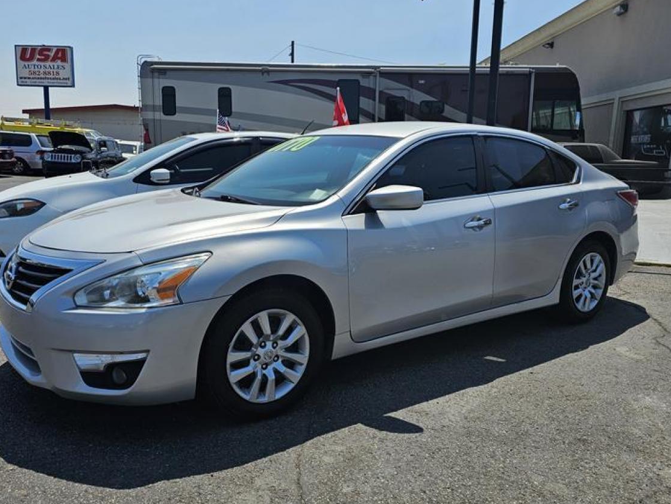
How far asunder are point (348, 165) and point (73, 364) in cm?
199

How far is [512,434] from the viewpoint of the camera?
118 inches

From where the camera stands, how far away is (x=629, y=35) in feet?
62.2

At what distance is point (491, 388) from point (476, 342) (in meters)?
0.82

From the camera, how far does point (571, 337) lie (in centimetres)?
455

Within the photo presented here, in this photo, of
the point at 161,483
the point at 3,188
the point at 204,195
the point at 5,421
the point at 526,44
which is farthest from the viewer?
the point at 526,44

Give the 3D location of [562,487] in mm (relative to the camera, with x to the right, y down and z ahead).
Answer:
(976, 1012, 2570)

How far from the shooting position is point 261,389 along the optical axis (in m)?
3.00

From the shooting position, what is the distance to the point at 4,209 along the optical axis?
5465 millimetres

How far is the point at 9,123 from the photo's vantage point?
27356 mm

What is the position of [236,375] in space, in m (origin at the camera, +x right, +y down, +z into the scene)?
(-0.50, 0.61, 2.90)

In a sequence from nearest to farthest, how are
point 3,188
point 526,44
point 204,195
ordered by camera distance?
point 204,195
point 3,188
point 526,44

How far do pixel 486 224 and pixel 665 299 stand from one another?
2861 millimetres

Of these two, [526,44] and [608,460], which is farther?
[526,44]

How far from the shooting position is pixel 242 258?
286cm

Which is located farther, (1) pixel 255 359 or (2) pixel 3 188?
(2) pixel 3 188

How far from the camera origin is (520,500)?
2456mm

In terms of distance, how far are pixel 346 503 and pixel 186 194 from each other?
2442 mm

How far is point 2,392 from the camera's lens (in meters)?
3.22

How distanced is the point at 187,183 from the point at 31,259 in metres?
3.05

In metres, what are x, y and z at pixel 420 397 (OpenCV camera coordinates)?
(0.49, 0.84, 3.40)

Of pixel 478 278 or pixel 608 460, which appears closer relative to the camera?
pixel 608 460

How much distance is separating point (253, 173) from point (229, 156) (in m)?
2.25
